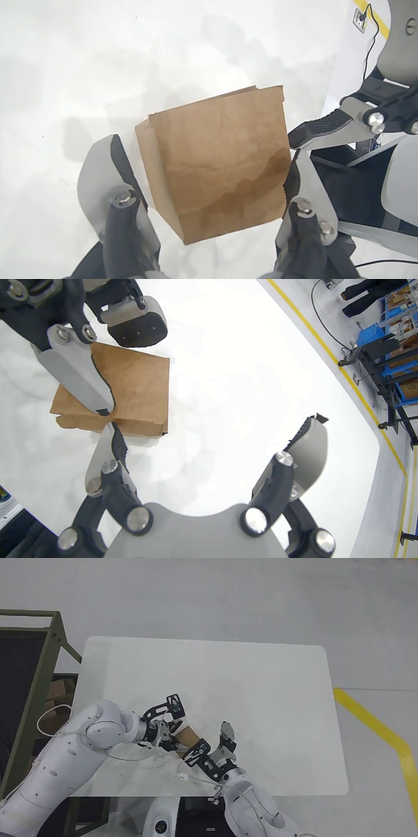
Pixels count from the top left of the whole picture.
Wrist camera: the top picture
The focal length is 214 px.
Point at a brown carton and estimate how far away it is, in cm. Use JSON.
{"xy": [220, 169], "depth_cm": 12.3}
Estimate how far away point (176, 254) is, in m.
0.207
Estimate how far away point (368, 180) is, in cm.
55.5
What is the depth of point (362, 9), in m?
1.249
